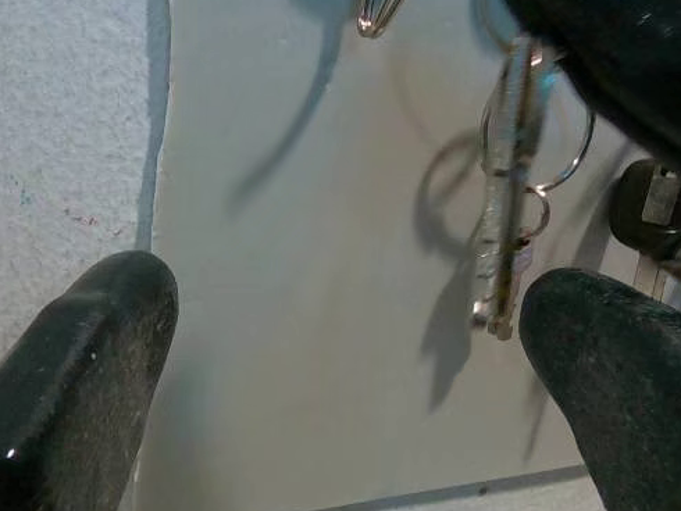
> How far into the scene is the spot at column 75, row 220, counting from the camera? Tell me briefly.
The camera is 5.8 inches from the spot at column 75, row 220.
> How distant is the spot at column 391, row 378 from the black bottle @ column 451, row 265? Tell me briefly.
I can't tell, because I don't see any black bottle.
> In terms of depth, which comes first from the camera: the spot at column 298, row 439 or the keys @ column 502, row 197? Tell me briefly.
It's the keys @ column 502, row 197.
